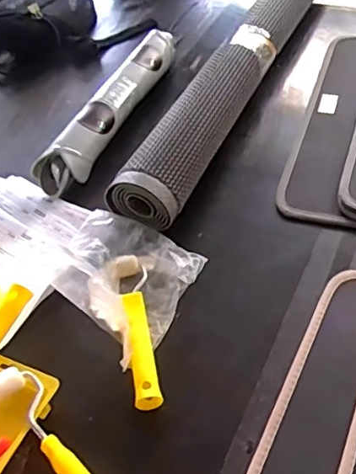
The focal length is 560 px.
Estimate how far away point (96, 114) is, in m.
0.824
